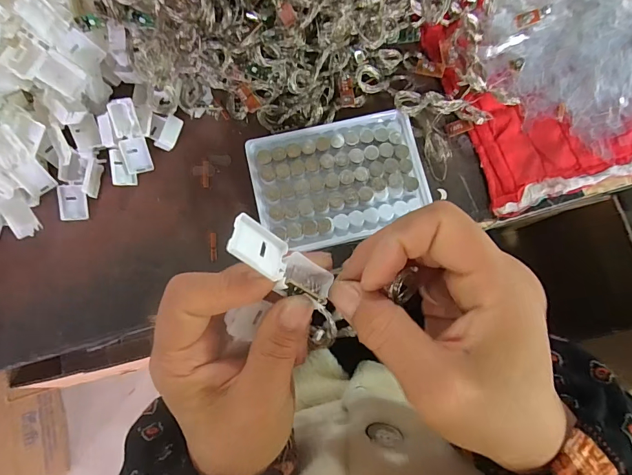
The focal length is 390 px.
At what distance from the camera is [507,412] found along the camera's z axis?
0.153 metres

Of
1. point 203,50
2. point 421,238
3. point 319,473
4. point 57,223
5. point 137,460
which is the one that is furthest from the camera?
point 57,223

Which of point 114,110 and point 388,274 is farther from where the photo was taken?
point 114,110

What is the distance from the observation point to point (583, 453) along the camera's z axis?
165 mm

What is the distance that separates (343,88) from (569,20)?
199 millimetres

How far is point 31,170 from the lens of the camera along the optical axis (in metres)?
0.290

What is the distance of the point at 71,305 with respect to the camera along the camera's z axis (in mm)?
310

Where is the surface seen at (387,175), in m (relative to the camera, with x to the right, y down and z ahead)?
(0.055, -0.047, 0.303)

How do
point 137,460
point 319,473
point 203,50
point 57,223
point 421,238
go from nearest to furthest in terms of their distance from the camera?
point 421,238 < point 137,460 < point 319,473 < point 203,50 < point 57,223

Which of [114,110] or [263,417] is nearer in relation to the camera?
[263,417]

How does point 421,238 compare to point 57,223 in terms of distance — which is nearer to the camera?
point 421,238

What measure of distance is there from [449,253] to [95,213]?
28.2cm

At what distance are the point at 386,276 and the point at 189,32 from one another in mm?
224

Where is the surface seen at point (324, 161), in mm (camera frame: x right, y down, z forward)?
(6, -58, 302)

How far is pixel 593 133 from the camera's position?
1.049 ft

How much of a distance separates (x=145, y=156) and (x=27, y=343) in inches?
6.59

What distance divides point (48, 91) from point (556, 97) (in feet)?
1.288

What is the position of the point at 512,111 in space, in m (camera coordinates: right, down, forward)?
(0.162, -0.104, 0.325)

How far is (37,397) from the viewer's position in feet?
2.886

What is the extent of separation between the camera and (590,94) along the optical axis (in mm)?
321

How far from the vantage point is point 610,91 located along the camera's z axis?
0.319m

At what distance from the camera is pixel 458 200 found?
1.044 ft

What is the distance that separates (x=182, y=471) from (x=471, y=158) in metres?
0.294
